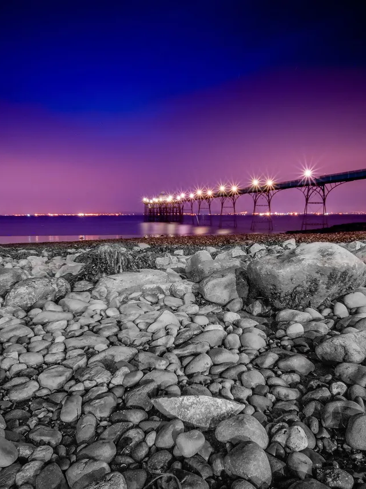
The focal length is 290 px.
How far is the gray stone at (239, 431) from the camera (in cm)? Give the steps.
Edge pixels: (215, 429), (268, 439)
Real size ~ 35.4 cm
Size in pixels = sqrt((268 - 215)**2 + (439 - 429)**2) = 54 px
Depth = focal length * real size / size in pixels = 290 * 35.4 / 54 = 190.1 cm
